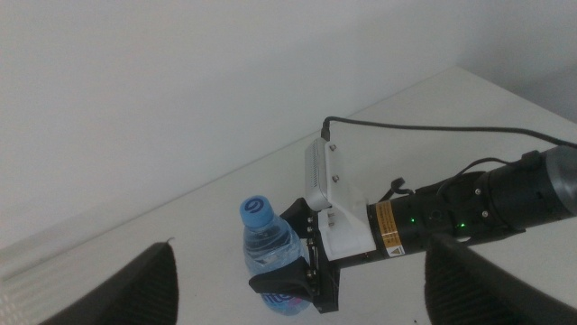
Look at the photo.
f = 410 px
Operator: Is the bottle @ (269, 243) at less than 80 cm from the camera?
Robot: yes
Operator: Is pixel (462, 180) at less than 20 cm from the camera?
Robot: no
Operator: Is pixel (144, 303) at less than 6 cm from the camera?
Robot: no
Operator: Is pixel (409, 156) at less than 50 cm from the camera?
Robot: no
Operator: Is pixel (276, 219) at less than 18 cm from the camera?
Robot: no
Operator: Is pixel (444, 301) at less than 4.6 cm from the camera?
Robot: no
